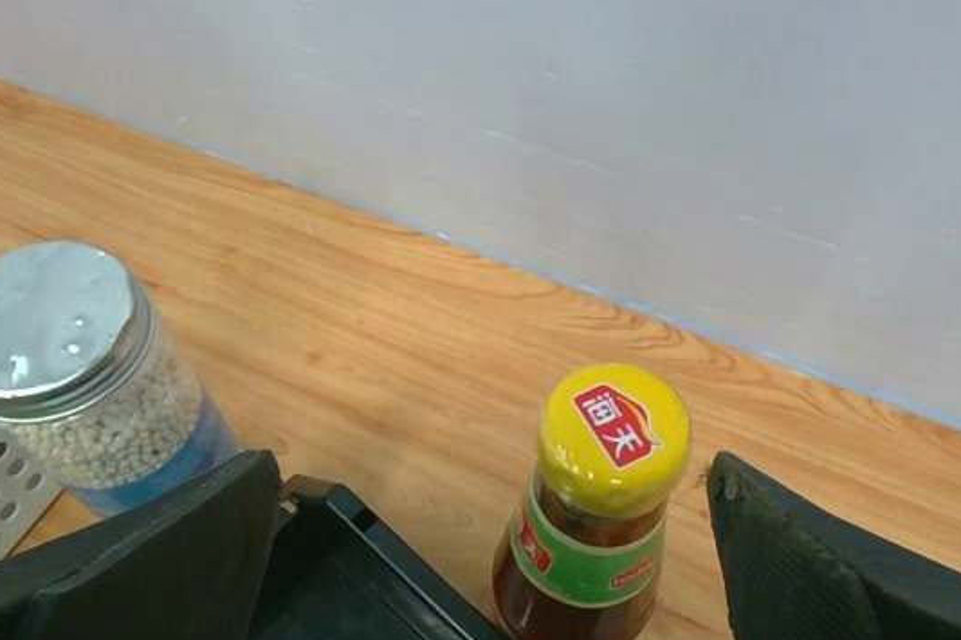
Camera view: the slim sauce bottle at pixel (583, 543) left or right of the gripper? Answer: right
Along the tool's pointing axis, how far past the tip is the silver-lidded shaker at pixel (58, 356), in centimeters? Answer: 6.1 cm
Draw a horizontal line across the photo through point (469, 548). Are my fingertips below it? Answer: no
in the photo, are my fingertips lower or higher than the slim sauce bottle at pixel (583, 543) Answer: higher
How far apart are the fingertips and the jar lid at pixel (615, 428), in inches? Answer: 1.2 in
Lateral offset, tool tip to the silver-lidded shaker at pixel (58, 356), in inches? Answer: 4.9 in to the left
